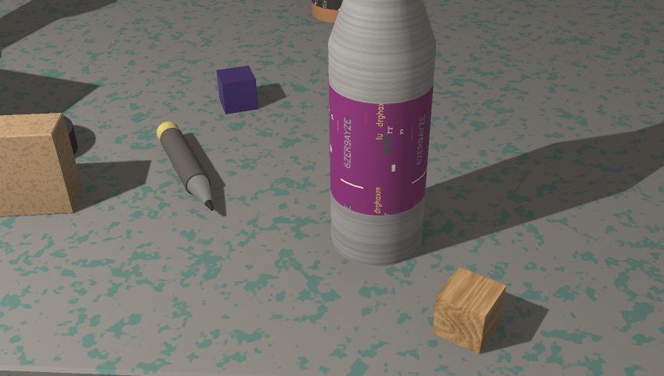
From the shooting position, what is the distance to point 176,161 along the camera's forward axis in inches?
20.65

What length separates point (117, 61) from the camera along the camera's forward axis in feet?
2.325

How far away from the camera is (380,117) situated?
1.268 ft

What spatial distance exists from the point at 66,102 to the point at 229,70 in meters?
0.152

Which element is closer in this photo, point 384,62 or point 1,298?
point 384,62

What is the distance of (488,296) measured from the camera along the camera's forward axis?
382 mm

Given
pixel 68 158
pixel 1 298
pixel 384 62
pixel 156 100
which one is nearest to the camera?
pixel 384 62

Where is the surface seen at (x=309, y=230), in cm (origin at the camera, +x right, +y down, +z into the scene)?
(-1.5, 2.9, 47.8)

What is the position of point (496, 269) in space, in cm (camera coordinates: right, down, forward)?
(10.3, 5.1, 44.4)

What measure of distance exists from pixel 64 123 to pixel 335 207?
0.200m

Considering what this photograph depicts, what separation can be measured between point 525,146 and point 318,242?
20.2cm

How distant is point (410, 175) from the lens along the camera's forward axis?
1.361ft

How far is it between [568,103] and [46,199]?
0.435 meters

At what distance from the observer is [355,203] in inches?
16.70

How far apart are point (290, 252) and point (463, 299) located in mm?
126

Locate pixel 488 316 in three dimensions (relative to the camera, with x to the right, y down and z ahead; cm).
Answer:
(8.4, 6.8, 37.7)

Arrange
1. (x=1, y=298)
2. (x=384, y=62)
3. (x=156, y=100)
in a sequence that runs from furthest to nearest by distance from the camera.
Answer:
(x=156, y=100) → (x=1, y=298) → (x=384, y=62)

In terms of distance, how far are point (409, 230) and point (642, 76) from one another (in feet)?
1.177

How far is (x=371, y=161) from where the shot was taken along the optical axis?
40.4 centimetres

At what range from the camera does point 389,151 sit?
1.310 feet

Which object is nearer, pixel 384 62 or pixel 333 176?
pixel 384 62

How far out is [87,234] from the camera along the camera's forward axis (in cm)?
47.8

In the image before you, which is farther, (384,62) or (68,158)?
(68,158)
